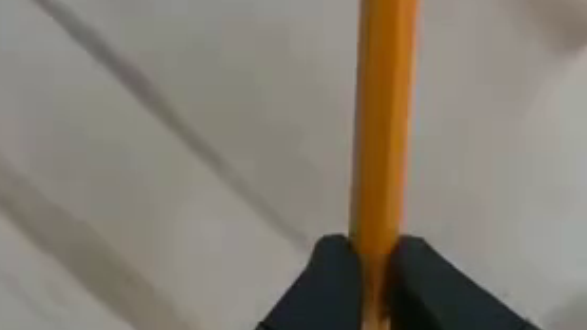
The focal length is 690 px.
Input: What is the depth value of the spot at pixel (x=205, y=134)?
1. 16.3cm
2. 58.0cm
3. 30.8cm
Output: 1
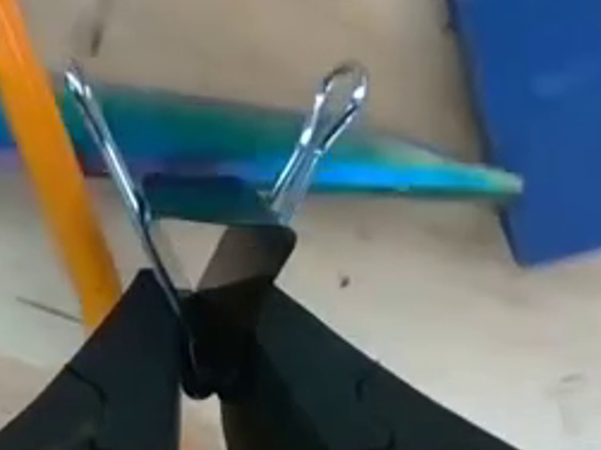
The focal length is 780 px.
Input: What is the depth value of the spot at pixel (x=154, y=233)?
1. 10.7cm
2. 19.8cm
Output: 1
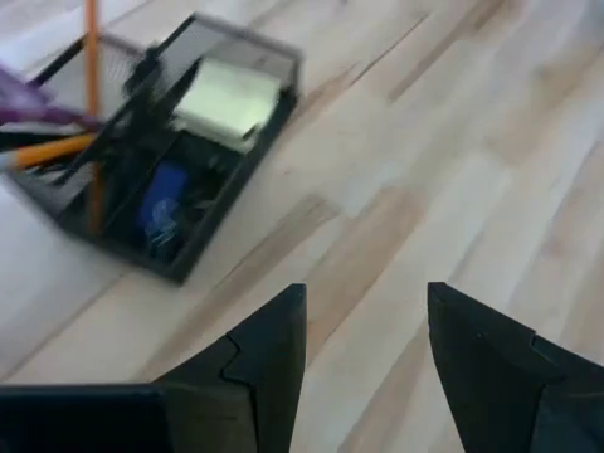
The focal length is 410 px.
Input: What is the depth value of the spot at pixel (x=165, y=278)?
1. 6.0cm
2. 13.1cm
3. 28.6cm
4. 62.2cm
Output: 3
